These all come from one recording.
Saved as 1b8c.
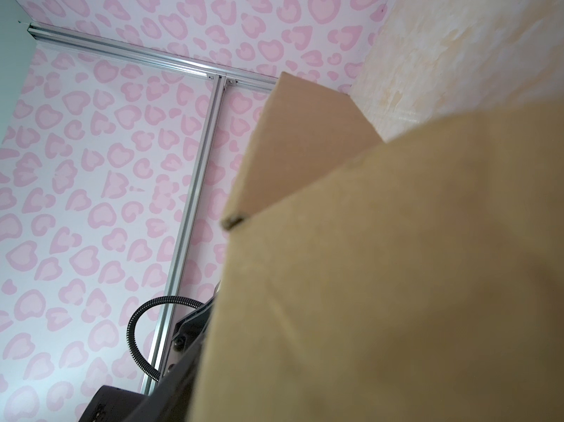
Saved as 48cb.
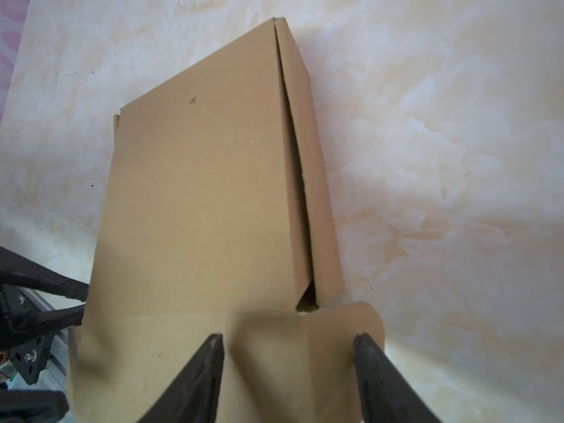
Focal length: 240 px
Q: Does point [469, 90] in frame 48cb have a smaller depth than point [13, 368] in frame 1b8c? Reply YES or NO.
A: YES
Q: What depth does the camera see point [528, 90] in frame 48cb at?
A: 5.0 inches
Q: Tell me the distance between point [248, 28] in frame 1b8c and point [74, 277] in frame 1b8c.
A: 29.6 inches
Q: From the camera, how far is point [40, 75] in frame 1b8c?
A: 27.9 inches
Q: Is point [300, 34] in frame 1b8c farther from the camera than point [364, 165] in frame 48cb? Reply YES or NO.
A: YES
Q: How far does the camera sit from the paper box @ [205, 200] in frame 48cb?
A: 4.8 inches
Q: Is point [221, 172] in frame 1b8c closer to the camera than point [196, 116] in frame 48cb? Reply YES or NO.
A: NO
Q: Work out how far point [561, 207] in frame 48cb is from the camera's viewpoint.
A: 4.6 inches
